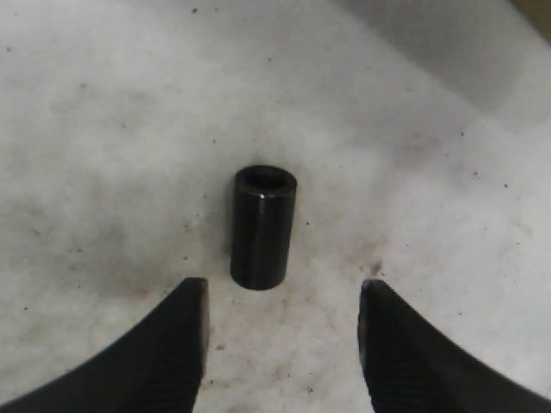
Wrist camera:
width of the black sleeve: 1.8 cm.
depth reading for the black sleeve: 11.9 cm.
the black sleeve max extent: 3.9 cm.
